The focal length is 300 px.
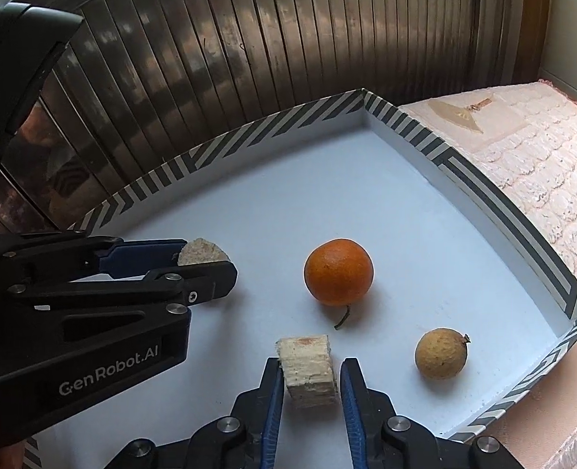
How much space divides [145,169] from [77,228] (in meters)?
0.126

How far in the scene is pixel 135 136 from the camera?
272 mm

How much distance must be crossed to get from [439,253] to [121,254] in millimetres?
172

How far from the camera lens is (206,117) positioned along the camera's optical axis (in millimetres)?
304

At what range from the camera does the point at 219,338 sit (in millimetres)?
146

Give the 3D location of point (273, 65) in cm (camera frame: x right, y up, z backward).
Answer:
(-2.0, 19.6, -29.9)

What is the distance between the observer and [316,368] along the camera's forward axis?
0.330 feet

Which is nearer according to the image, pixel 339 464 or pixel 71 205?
pixel 339 464

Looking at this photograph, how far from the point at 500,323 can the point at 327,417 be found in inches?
4.00

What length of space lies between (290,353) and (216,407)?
0.056m

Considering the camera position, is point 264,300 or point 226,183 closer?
point 264,300

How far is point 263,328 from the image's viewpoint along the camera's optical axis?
145 millimetres

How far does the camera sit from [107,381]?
0.192 ft

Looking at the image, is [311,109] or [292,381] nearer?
[292,381]

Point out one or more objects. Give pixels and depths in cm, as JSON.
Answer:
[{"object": "longan", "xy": [441, 353], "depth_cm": 10.0}, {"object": "beige sugarcane block", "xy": [309, 369], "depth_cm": 10.1}]

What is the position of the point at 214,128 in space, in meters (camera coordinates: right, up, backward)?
(-0.085, 0.124, -0.319)

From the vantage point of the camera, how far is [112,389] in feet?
0.197

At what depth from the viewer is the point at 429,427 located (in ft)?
0.321
